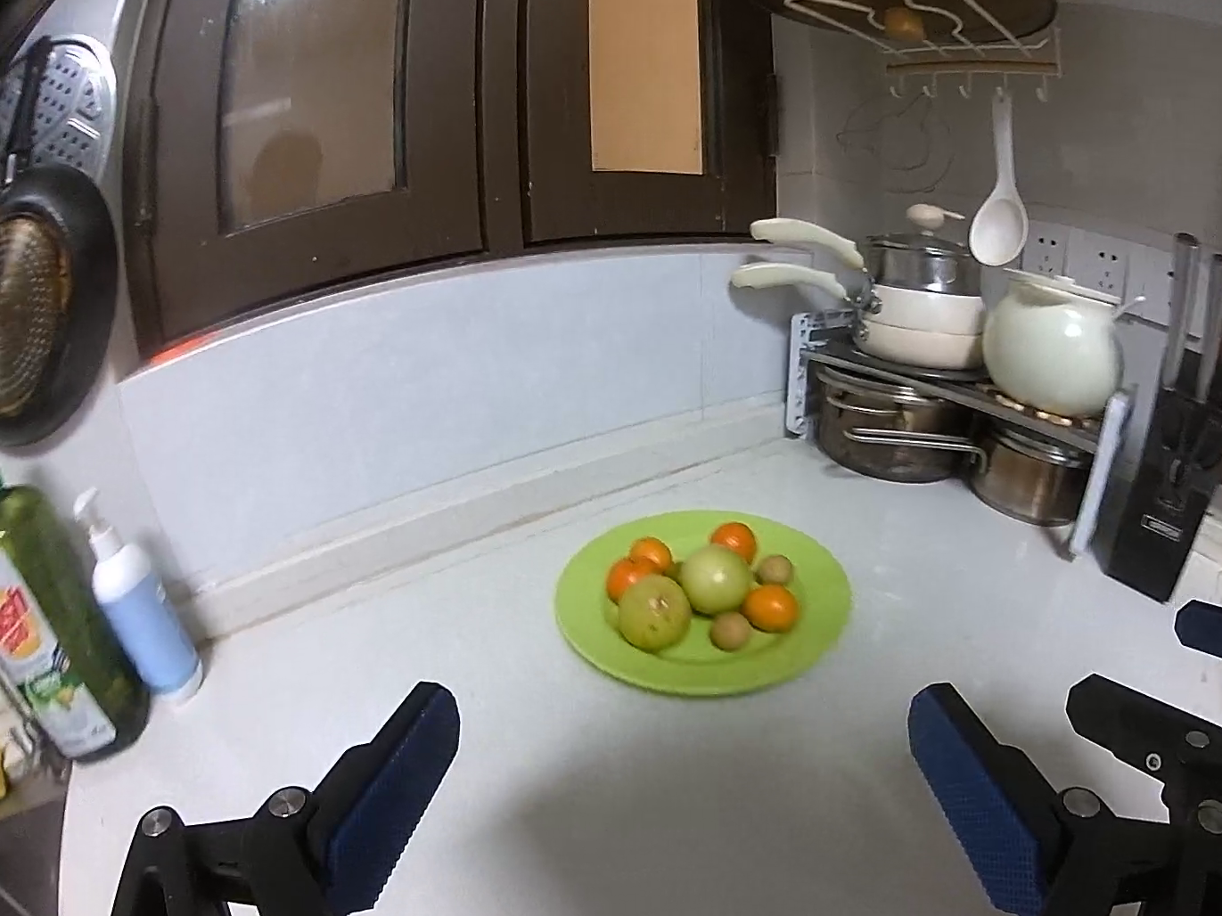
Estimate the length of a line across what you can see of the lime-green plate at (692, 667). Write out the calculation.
Physical size: about 21.6 cm
Opposite edges: (554, 603), (850, 603)
Size in pixels = 850 - 554 = 296 px
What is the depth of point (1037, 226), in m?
0.499
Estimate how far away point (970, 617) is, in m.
0.389
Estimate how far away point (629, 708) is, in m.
0.328
